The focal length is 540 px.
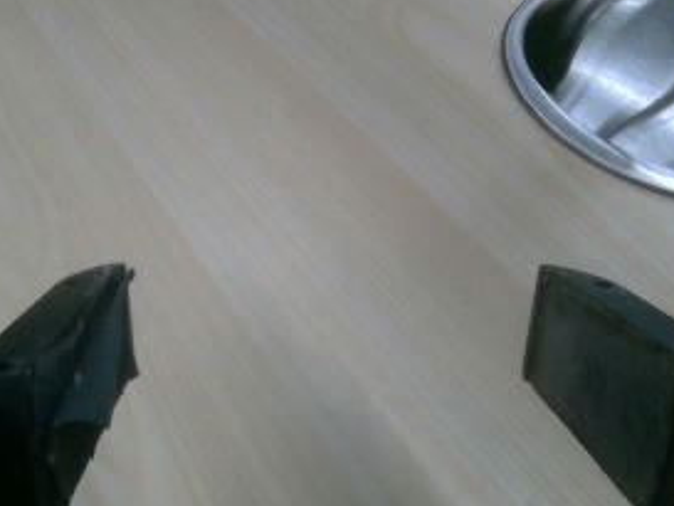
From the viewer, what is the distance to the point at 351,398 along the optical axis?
0.497ft

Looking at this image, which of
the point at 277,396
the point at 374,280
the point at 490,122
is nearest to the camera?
the point at 277,396

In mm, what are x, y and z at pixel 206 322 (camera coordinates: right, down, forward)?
(-40, 21, 160)

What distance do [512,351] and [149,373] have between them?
10.6 centimetres

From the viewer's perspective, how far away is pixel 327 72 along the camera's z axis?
0.226m

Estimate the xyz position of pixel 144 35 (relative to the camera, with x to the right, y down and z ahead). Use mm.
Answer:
(-87, -98, 234)

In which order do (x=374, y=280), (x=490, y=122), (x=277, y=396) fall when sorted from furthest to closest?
(x=490, y=122) > (x=374, y=280) > (x=277, y=396)

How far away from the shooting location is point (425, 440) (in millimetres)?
147

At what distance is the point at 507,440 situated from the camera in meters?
0.149

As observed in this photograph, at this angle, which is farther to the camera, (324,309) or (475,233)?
(475,233)

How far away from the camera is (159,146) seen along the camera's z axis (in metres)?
0.198

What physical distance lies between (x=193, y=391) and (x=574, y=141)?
0.163 m

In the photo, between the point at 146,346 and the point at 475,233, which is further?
the point at 475,233

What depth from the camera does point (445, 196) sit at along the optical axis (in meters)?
0.194

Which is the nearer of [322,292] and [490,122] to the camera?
[322,292]

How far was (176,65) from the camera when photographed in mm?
224

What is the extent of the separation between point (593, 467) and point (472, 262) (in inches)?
2.61

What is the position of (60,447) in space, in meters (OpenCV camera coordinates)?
(-0.037, 0.026, 0.067)

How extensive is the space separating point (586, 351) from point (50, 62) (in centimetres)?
23.2

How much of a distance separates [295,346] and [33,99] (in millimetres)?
152

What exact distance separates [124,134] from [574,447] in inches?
7.16

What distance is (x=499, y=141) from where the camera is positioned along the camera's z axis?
210 millimetres

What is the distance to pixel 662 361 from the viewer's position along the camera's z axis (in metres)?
0.074
